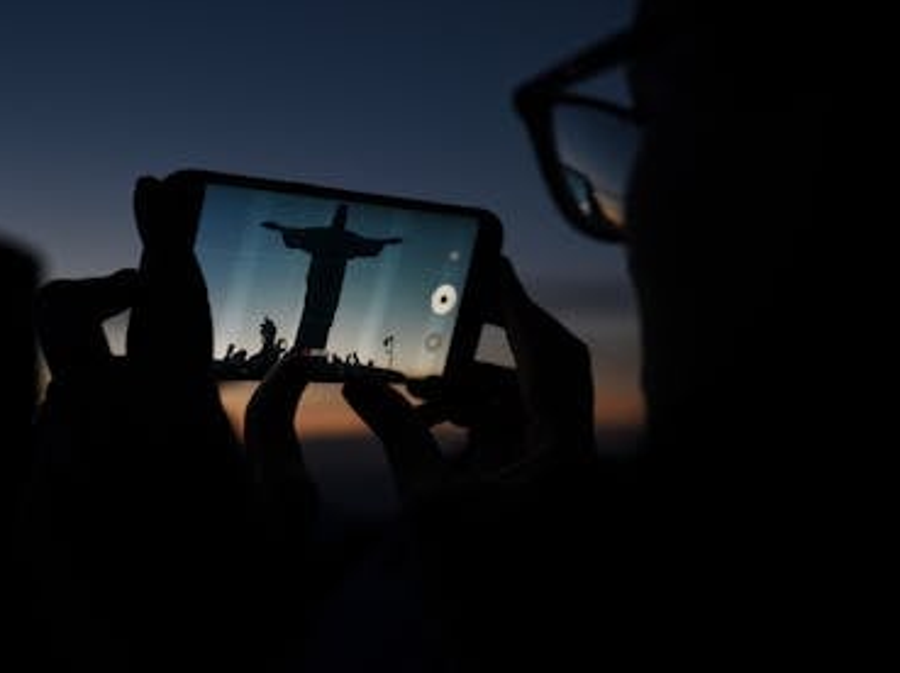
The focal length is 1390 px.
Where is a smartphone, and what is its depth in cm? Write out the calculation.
Pixel: (340, 276)
Edge pixels: (196, 254), (479, 301)
Size in the image = sqrt((479 - 196)**2 + (301 - 254)**2) = 287 px
Real size ~ 13.8 cm
Distance = focal length * real size / size in the image = 1390 * 13.8 / 287 = 66.8 cm
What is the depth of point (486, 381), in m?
0.65
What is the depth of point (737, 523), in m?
0.36
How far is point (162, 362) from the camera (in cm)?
50.9
